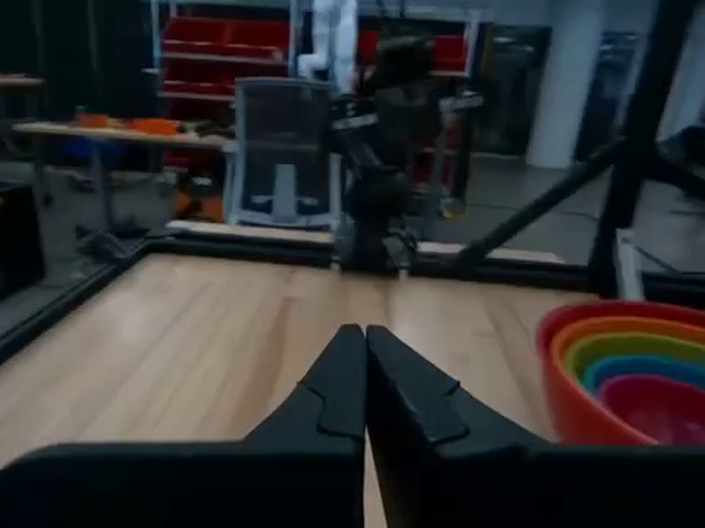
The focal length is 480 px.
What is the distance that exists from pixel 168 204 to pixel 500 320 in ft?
12.136

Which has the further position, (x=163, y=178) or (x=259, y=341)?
(x=163, y=178)

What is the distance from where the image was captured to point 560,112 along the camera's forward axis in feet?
17.170

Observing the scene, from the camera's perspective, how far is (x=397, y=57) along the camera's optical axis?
1.823 ft

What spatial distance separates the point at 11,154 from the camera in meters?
3.606

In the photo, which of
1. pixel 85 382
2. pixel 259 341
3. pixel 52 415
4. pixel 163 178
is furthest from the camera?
pixel 163 178

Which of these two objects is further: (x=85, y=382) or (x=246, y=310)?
(x=246, y=310)

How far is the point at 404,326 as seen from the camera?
24.26 inches

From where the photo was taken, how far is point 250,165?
7.265ft

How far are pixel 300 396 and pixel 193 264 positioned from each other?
732 mm

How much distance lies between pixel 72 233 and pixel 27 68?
172.3 cm

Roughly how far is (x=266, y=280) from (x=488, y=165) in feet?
16.758

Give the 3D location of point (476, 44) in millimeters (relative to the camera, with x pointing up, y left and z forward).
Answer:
(2042, -1149, 4477)

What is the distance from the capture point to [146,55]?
3951 mm

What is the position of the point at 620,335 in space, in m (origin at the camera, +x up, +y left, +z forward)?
(-0.065, -0.244, 0.441)

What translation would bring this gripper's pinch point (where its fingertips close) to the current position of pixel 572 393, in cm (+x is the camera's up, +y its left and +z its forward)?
(-6.7, -14.1, 21.2)

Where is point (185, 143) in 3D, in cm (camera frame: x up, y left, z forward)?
(71.1, 98.2, 275.7)

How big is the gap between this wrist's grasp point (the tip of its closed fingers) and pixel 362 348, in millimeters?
18

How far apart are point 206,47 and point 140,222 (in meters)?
1.398

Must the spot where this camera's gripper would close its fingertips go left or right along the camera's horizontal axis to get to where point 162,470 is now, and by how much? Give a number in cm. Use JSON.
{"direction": "left", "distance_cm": 1.9}

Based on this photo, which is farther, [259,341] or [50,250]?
[50,250]

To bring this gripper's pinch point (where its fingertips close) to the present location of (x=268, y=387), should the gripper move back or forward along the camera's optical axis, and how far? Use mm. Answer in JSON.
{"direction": "forward", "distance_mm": 361}

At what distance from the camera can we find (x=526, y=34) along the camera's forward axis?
5.026m

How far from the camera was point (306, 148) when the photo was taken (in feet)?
7.388

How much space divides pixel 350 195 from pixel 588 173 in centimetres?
35.5

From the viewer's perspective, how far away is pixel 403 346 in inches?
3.74

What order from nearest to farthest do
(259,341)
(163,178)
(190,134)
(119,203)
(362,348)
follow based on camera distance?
(362,348) < (259,341) < (190,134) < (119,203) < (163,178)
